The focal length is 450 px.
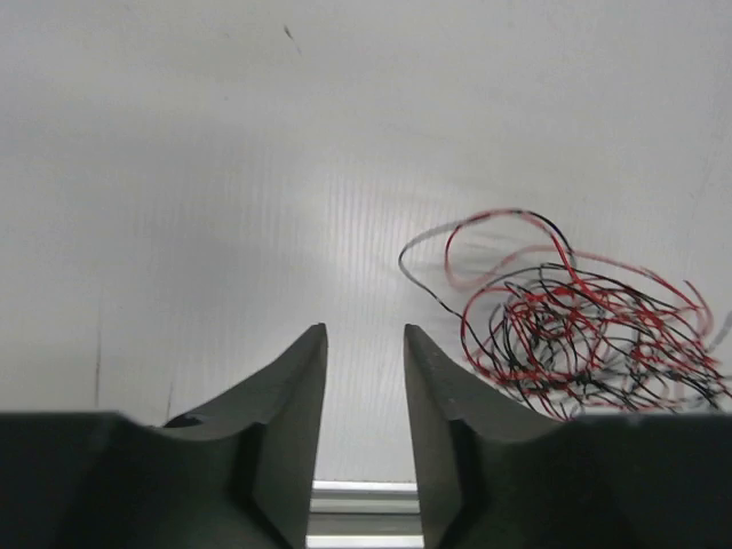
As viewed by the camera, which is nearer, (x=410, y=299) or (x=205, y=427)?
(x=205, y=427)

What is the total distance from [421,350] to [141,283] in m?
0.214

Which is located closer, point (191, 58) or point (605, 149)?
point (191, 58)

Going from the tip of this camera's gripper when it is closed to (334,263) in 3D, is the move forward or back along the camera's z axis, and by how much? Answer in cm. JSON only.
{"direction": "forward", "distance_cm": 13.2}

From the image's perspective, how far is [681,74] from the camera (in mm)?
288

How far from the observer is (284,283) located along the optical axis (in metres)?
0.279

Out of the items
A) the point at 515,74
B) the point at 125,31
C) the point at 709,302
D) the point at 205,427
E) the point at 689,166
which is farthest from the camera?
the point at 709,302

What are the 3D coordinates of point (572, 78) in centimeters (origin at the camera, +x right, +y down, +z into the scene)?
(13.9, -13.2, 28.0)

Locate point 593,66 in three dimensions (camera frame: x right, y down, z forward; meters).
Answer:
(0.152, -0.140, 0.280)

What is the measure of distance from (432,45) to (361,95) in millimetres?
53

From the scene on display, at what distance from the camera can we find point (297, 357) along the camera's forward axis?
10.8 cm

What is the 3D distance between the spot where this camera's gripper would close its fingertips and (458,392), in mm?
68

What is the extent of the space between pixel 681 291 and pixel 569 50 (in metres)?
0.193

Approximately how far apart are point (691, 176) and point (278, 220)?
0.954ft

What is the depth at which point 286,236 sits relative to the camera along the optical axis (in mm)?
274

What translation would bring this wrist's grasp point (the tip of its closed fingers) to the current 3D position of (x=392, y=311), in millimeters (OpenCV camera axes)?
(24, 2, 143)

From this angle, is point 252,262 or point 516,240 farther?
point 516,240

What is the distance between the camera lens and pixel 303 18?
0.253m

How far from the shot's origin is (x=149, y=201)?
10.22 inches

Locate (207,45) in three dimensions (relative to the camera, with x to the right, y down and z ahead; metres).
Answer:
(-0.085, -0.135, 0.249)

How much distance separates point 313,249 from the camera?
27.8 centimetres

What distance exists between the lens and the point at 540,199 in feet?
0.961

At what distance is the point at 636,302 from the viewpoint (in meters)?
0.318

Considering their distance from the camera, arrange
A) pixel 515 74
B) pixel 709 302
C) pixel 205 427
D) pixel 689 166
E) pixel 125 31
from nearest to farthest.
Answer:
pixel 205 427 → pixel 125 31 → pixel 515 74 → pixel 689 166 → pixel 709 302

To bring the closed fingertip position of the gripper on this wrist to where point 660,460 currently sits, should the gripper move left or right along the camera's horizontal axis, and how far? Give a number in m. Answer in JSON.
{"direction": "right", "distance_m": 0.022}

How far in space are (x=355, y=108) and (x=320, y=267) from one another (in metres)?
0.099

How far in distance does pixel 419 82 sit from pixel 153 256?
192 millimetres
